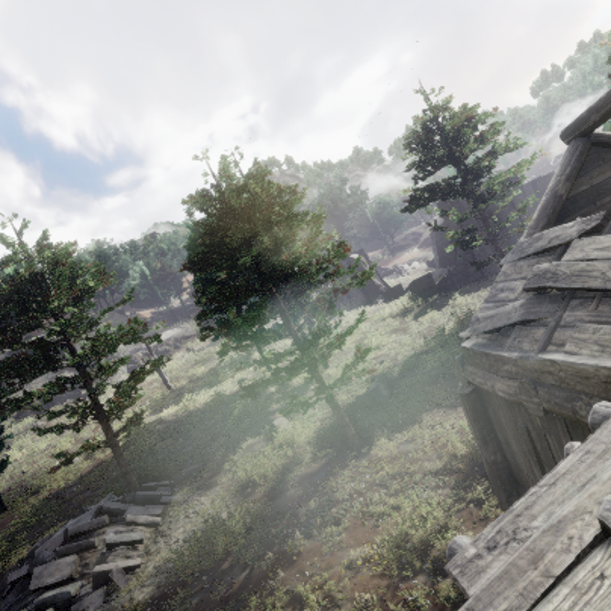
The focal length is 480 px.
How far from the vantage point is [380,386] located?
59.8 ft

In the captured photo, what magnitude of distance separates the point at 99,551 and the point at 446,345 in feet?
48.0

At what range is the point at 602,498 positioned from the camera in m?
3.68

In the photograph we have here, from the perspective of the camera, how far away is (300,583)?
10266 mm

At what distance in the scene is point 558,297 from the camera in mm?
7012

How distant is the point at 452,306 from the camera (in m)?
27.4

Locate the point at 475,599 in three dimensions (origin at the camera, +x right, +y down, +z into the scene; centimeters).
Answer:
(125, 214, 373)

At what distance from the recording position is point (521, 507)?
4241mm

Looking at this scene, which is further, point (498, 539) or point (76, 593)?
point (76, 593)

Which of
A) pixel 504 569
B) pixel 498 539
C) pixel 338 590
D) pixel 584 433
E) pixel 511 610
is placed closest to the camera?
pixel 511 610

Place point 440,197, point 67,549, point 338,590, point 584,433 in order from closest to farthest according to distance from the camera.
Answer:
point 584,433
point 338,590
point 67,549
point 440,197

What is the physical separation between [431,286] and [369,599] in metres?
24.5

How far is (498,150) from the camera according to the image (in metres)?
22.0

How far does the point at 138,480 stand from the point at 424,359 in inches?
505

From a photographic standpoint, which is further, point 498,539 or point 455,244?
point 455,244

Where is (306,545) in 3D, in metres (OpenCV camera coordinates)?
(0.02, 5.35, 11.32)

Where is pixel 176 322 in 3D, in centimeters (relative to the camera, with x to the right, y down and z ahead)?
(-2026, 249, 7622)

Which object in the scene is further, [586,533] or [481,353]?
[481,353]

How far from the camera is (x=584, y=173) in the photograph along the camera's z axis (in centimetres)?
985

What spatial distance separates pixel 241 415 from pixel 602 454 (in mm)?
19117

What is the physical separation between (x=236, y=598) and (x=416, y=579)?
4169 mm

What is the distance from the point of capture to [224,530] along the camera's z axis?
1336cm

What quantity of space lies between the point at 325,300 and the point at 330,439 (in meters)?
5.20
